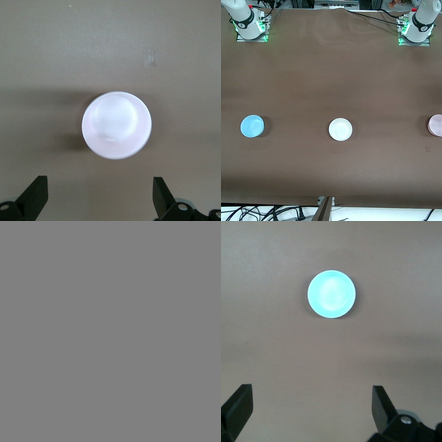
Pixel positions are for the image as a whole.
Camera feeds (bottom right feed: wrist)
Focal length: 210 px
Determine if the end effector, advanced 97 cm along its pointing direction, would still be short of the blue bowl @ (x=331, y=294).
no
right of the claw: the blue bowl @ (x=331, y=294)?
yes
